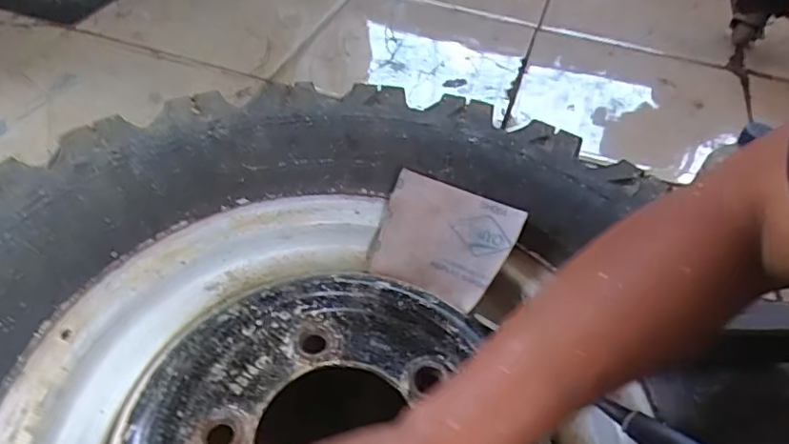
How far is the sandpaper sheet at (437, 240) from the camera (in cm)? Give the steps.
Edge pixels: (383, 208), (506, 261)
True size: about 12.0 cm
Apparent size = sqrt((506 - 383)^2 + (261 - 208)^2) = 134 px
Focal length: about 580 px
Depth = focal length * true size / apparent size = 580 * 12.0 / 134 = 51.9 cm
